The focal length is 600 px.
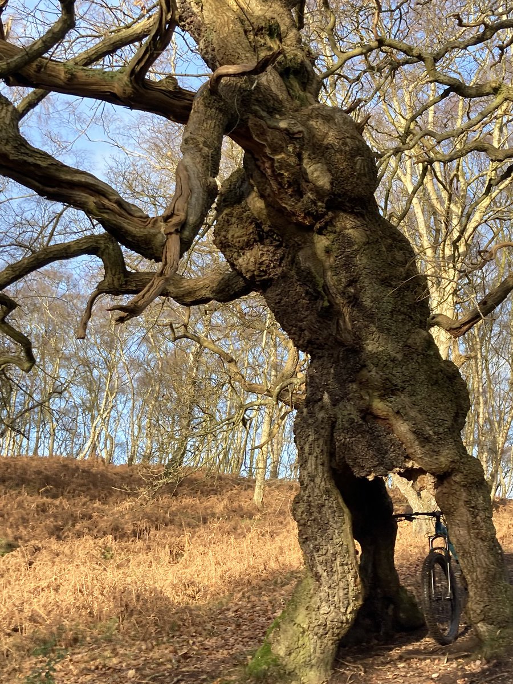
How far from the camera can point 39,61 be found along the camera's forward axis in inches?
187

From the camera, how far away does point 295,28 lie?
549 cm

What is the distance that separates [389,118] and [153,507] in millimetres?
9989

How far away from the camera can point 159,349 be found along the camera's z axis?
20375mm

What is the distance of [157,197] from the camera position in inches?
500

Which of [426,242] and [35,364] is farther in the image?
[426,242]

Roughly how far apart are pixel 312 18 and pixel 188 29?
713cm

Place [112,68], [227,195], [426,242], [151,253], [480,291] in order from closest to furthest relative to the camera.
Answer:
[151,253] < [227,195] < [112,68] < [480,291] < [426,242]

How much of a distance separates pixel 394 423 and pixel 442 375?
606 mm

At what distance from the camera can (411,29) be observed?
9.75 m

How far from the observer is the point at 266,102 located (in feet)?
16.1

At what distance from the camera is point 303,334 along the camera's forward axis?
5328mm

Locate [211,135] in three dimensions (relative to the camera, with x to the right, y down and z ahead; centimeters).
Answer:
(-35, -159, 457)

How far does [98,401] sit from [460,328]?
26941mm

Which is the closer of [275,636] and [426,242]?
[275,636]

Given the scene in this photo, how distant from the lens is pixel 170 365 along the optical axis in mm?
13805

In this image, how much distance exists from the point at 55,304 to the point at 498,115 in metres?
18.3

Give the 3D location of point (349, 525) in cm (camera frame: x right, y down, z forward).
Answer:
(76, 149, 485)

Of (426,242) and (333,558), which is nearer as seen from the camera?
(333,558)

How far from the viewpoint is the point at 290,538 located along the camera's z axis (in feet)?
35.4

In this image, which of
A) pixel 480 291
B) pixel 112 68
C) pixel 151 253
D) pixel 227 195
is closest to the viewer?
pixel 151 253

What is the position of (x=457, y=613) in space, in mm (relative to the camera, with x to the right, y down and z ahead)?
(1804, 2433, 5352)

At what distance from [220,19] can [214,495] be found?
43.5ft
